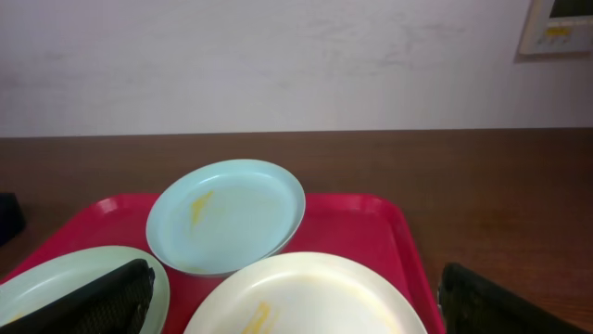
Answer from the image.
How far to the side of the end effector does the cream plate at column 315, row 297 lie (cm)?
1.9 centimeters to the right.
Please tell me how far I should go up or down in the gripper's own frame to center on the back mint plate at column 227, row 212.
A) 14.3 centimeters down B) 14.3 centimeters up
A) 14.3 centimeters down
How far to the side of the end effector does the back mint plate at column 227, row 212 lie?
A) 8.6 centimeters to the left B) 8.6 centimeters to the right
A) 8.6 centimeters to the left
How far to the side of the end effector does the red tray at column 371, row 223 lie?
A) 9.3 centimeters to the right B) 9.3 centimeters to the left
A) 9.3 centimeters to the right
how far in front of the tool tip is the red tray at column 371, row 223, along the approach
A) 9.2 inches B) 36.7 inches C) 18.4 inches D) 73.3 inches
A) 9.2 inches
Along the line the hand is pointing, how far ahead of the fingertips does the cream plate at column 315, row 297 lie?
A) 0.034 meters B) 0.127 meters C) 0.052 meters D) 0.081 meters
B) 0.127 meters
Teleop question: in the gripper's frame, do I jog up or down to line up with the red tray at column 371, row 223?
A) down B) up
A) down
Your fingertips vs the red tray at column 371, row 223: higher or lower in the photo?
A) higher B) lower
B) lower
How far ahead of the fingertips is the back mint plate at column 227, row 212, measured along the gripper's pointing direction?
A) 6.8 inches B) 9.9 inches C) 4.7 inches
B) 9.9 inches
